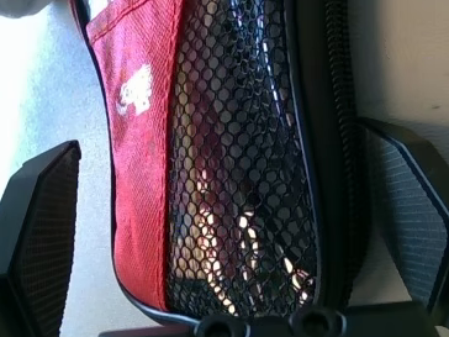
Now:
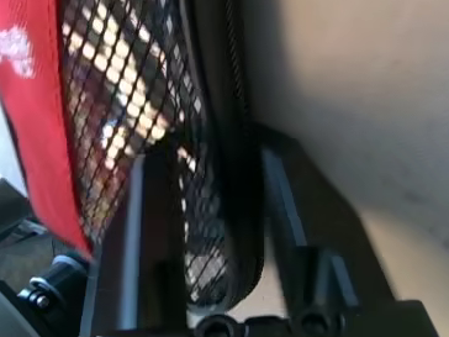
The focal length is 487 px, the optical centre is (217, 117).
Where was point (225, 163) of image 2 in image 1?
moved
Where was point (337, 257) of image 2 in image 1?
on the gripper
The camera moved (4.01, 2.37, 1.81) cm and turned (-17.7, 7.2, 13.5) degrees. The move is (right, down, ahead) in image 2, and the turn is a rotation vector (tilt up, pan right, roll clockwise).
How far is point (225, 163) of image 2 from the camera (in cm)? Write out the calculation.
In image 1: it moved, so can't triangulate
Depth ≈ 12.6 cm
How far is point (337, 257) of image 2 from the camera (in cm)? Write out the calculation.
In image 1: it moves with the camera, so can't triangulate
Depth ≈ 8.5 cm
